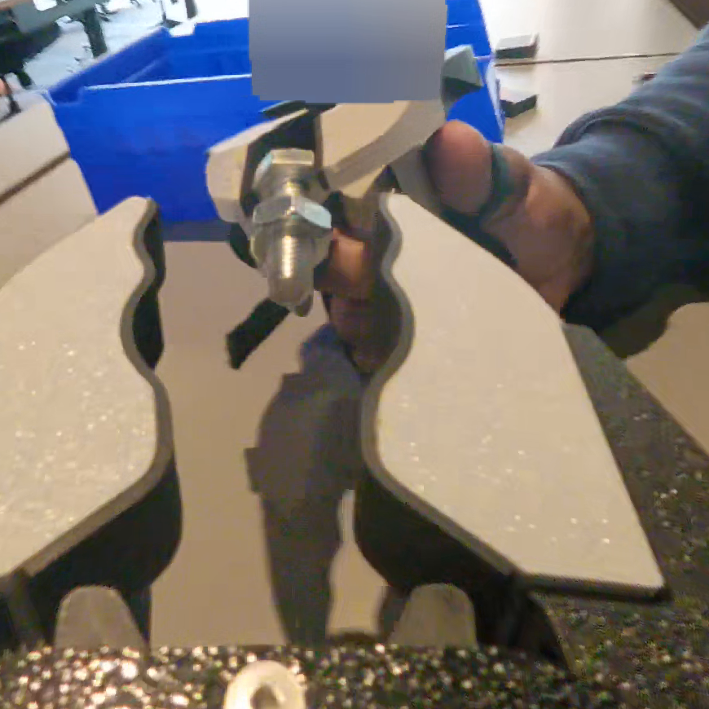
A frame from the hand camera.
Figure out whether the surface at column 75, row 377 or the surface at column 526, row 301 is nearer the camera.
The surface at column 75, row 377
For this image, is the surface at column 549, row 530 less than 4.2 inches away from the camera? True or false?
True
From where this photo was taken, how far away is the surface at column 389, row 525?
3 inches
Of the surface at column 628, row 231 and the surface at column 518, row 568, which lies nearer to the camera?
The surface at column 518, row 568
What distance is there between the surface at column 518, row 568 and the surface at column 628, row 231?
10 inches
